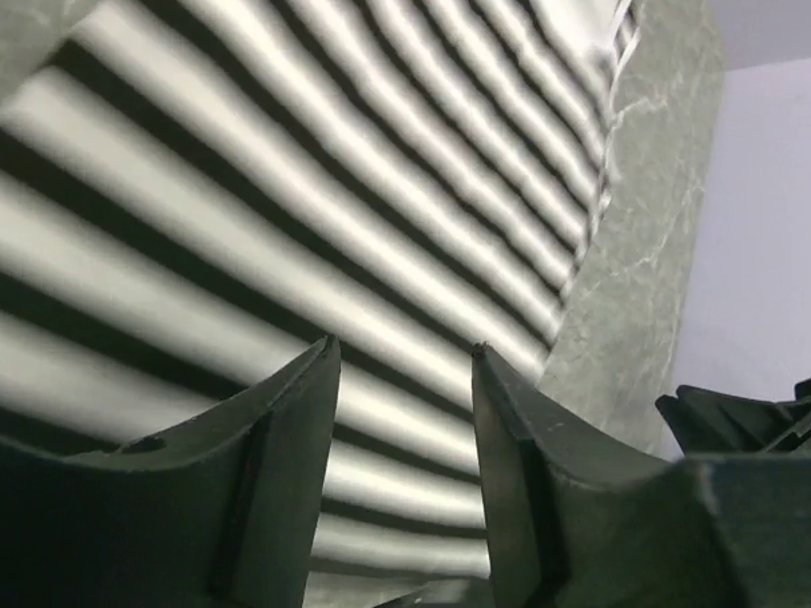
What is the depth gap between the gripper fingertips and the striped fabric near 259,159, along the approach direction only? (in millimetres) That'd be 109 millimetres.
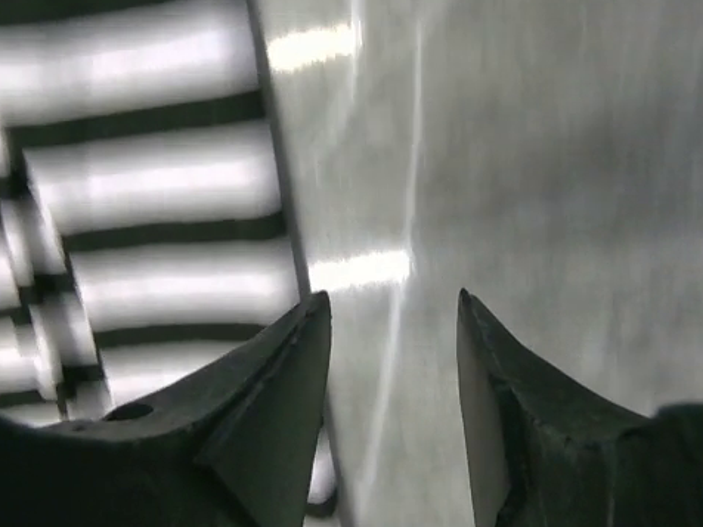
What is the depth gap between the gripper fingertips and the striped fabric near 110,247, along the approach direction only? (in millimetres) That'd be 46 millimetres.
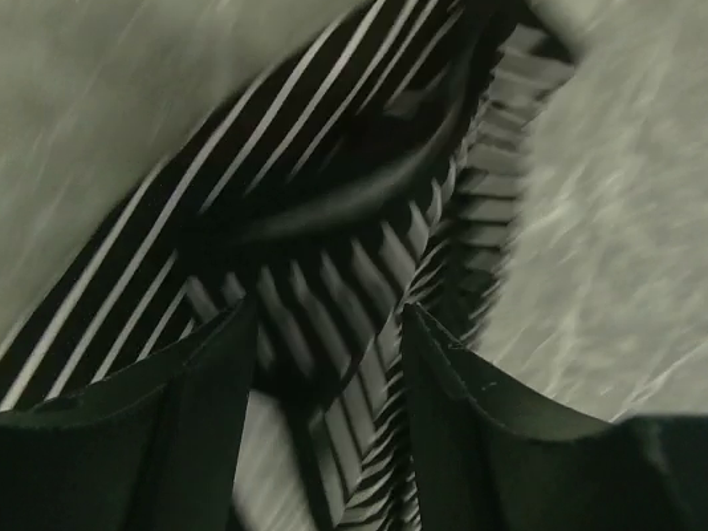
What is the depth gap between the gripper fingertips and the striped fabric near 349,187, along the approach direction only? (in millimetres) That'd be 55 millimetres.
